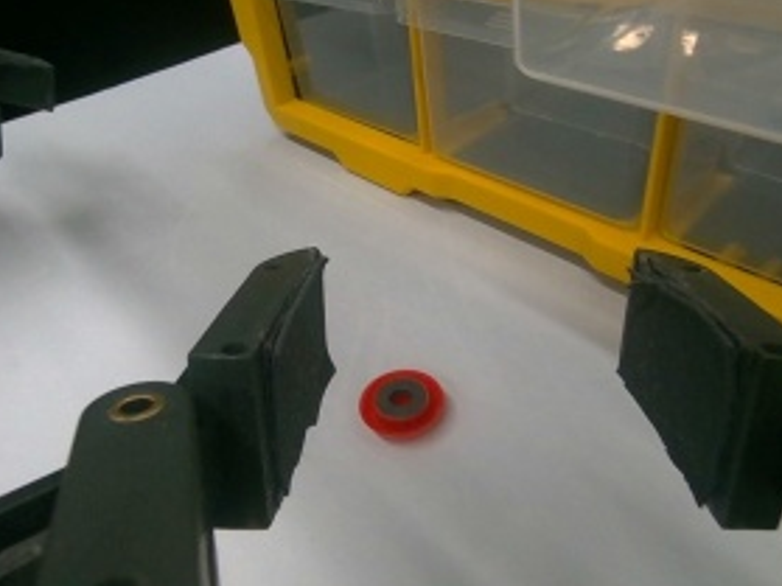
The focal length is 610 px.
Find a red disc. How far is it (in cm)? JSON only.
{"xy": [402, 402], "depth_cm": 21.0}
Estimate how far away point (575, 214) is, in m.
0.254
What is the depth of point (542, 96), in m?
0.240
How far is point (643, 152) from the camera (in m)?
0.220
